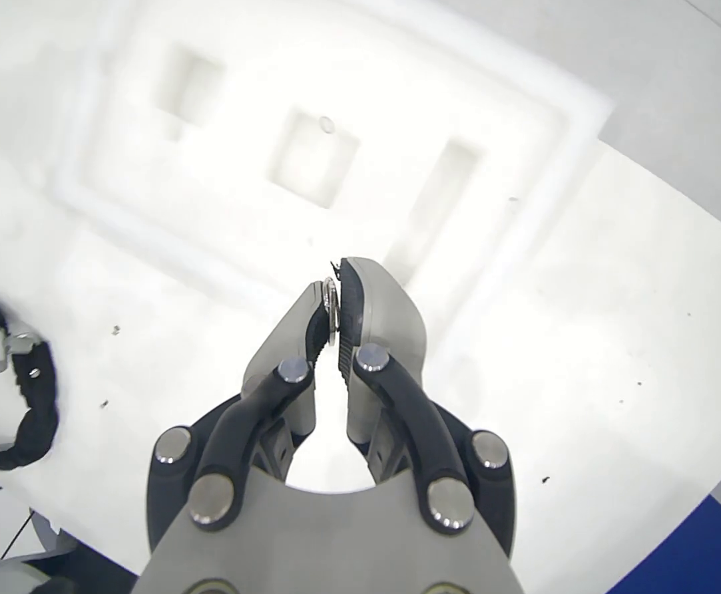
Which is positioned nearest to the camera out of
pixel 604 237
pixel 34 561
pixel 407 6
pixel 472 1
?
pixel 407 6

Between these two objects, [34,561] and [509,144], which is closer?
[509,144]

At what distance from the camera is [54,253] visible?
25.3 cm

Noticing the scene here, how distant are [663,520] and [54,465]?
1.996 ft

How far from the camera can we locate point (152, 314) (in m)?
0.262

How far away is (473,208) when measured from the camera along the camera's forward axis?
0.647 ft

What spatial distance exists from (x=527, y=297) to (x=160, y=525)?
246 mm

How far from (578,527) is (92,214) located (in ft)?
1.546

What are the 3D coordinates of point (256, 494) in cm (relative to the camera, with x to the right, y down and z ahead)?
(-2.1, 3.8, 6.2)

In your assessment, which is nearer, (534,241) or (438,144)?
(438,144)

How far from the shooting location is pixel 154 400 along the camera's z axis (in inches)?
11.17

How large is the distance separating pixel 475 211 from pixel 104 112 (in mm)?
251

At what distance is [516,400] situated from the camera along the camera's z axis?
261 millimetres

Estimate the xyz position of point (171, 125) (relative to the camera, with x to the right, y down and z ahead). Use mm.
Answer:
(-126, -114, 193)

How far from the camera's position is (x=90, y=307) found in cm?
26.4

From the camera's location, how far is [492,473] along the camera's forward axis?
7.0cm

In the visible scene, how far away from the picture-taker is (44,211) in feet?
0.798
